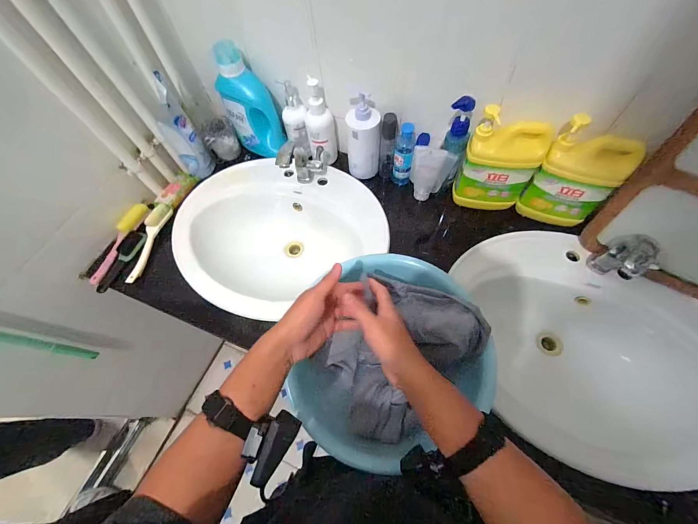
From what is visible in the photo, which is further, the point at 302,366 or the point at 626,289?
the point at 626,289

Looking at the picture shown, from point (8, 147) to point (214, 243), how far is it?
21.92 inches

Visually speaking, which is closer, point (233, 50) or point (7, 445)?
point (233, 50)

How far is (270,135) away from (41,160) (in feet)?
2.155

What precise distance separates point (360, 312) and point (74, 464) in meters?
1.516

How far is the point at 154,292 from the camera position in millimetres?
684

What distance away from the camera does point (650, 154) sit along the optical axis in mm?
509

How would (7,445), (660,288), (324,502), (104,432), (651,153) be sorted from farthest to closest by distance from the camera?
(104,432)
(7,445)
(660,288)
(651,153)
(324,502)

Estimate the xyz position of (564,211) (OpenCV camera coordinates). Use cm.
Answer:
(47.5, -11.2, 65.3)

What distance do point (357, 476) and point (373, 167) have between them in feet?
2.127

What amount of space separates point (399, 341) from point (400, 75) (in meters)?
0.640

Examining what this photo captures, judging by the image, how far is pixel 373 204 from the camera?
2.500 ft

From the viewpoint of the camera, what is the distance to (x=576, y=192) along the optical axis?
607 millimetres

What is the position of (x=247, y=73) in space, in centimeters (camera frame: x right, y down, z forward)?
(-24.3, -44.8, 70.8)

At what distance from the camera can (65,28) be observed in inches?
21.31

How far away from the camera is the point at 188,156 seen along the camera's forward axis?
775 mm

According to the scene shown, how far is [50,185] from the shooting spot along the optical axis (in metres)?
0.874

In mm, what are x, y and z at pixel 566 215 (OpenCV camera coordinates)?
(485, -104, 661)

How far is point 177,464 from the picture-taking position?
0.949ft

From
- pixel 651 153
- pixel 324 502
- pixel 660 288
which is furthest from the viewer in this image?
pixel 660 288

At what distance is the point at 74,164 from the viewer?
0.902 meters

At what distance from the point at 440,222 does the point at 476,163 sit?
0.256m

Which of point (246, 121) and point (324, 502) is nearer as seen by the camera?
point (324, 502)
